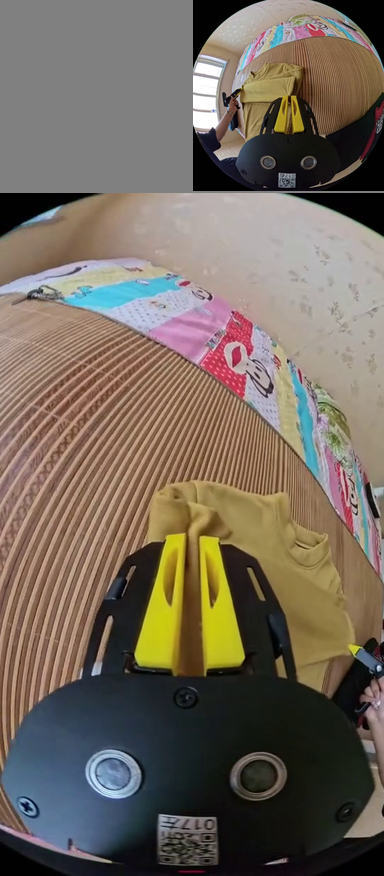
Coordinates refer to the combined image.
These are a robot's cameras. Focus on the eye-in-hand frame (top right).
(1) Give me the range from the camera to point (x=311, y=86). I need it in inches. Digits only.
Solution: 7.9
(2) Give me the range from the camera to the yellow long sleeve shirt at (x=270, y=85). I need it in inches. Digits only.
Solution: 8.8
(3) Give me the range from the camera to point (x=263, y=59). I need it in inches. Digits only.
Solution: 13.3
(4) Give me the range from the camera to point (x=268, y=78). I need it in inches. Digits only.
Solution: 10.4
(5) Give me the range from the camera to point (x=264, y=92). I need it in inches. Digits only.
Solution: 9.7
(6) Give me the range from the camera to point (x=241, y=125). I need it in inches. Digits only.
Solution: 18.0
